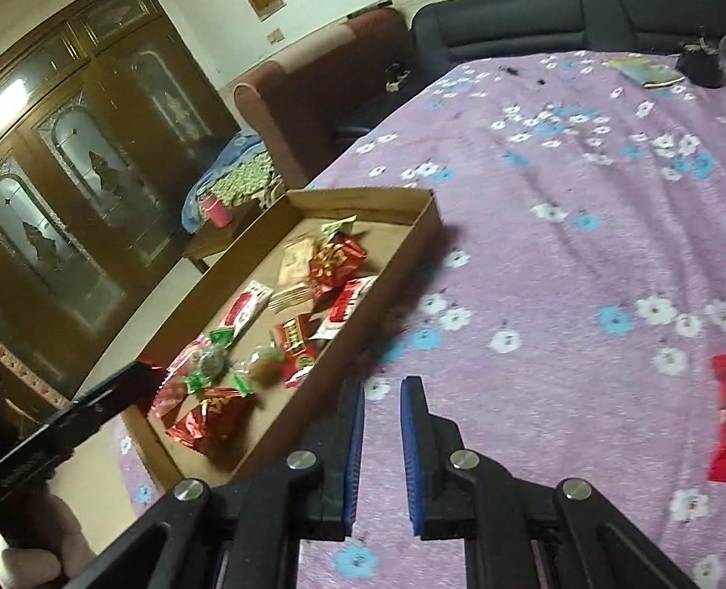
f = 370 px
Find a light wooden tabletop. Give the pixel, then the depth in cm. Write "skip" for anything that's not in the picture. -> skip
What depth does the camera see the point at [139, 293] at? -> Approximately 271.8cm
When you look at this photo, can you tell me which of the two, the point at [244, 57] or the point at [380, 221], is positioned farther away from the camera that took it? -> The point at [244, 57]
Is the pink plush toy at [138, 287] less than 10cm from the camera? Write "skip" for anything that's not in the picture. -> skip
Find the purple floral tabletop and give the pixel. Write "skip" for anything that's not in the picture. -> [596, 216]
